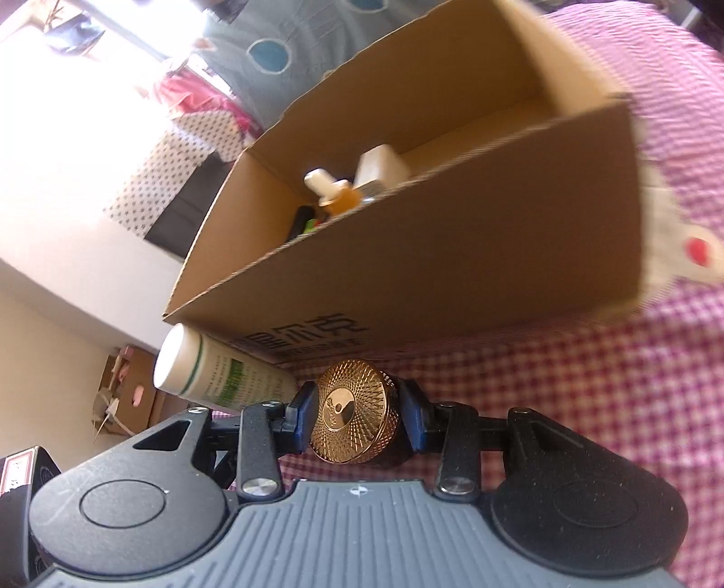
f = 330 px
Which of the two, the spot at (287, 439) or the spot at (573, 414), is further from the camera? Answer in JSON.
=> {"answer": "spot at (573, 414)"}
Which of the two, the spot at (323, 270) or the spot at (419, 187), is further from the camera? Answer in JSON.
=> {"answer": "spot at (323, 270)"}
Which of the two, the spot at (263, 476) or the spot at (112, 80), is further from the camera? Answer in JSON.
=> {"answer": "spot at (112, 80)"}
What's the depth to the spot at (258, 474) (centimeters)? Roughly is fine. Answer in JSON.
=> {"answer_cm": 6}
